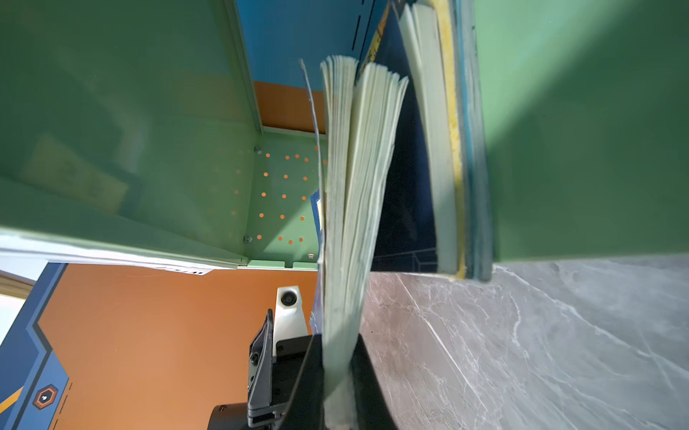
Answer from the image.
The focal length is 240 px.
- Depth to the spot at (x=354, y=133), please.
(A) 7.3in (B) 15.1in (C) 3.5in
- (C) 3.5in
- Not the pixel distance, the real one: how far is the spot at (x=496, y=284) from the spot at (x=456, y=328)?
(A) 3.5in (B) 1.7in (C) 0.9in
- (A) 3.5in
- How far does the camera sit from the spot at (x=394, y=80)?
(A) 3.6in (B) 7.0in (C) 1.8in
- (A) 3.6in
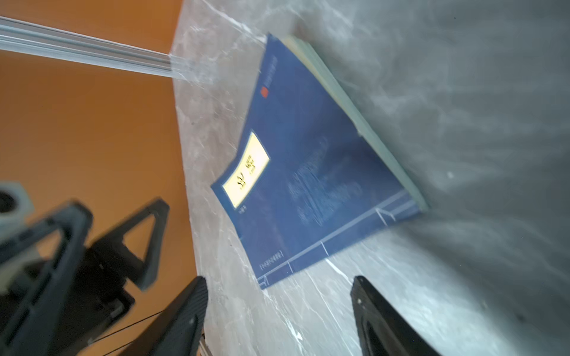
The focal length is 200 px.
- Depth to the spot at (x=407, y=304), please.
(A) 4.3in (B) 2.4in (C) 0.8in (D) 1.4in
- (A) 4.3in
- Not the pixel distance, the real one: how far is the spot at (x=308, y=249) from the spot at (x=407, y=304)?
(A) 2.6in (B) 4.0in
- (A) 2.6in
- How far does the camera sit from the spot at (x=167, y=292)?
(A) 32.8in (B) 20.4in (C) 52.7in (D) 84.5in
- (B) 20.4in
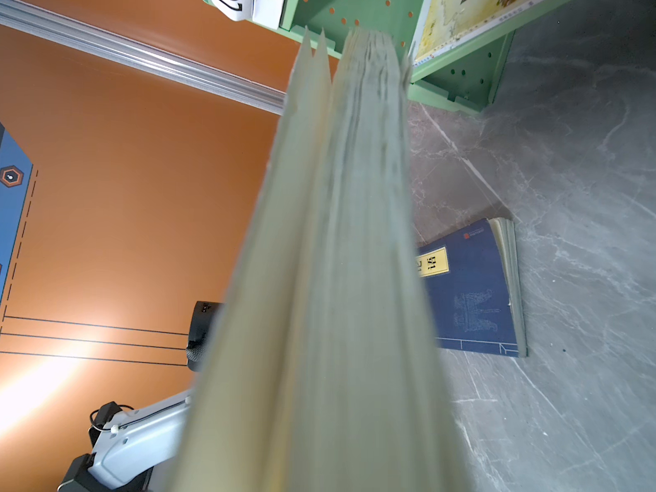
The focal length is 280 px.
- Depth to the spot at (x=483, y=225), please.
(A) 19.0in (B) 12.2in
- (B) 12.2in
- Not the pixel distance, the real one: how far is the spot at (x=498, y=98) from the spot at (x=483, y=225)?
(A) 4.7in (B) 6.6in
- (B) 6.6in
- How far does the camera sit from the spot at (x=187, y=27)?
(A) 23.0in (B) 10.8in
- (A) 23.0in
